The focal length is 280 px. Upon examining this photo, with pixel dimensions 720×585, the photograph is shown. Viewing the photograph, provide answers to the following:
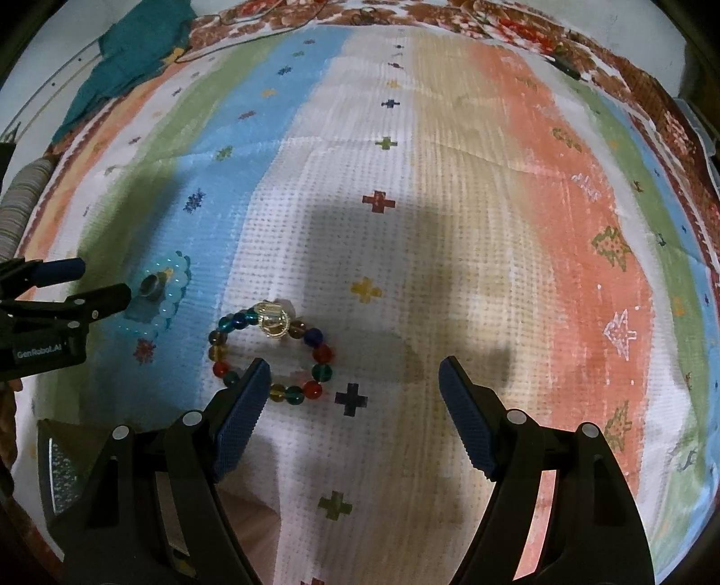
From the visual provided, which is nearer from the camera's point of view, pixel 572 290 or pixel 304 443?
pixel 304 443

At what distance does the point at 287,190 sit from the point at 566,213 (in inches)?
8.19

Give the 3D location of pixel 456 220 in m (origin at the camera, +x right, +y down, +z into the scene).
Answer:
(0.060, -0.046, 0.160)

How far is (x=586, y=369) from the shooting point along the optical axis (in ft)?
0.413

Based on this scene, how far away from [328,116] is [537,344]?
23.6 centimetres

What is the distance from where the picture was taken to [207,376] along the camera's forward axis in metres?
0.136

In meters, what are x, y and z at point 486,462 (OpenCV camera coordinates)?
(0.037, 0.049, 0.064)

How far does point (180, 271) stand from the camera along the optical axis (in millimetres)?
160

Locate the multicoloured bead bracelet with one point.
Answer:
[269,351]

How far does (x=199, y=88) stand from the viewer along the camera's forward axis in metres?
0.267

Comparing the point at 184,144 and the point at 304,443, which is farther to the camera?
the point at 184,144

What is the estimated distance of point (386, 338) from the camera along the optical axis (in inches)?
5.42

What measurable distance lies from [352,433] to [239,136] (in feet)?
0.827

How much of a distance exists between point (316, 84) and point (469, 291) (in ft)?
0.867

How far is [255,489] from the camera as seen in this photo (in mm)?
112

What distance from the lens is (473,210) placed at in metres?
0.162

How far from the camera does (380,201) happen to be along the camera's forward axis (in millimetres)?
166

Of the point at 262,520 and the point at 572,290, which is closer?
the point at 262,520
